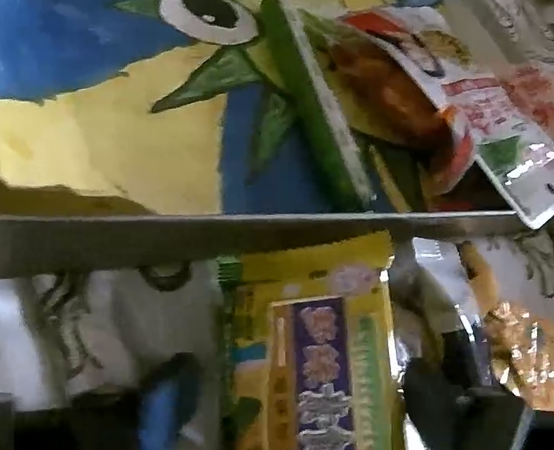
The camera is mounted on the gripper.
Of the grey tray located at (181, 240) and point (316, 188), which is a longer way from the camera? point (316, 188)
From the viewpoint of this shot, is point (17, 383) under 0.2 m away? yes
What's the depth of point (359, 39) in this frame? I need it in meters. 0.263
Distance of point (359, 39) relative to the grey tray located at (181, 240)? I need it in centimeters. 17.1
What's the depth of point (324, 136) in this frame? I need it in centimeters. 21.9
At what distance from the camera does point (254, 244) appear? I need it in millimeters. 165
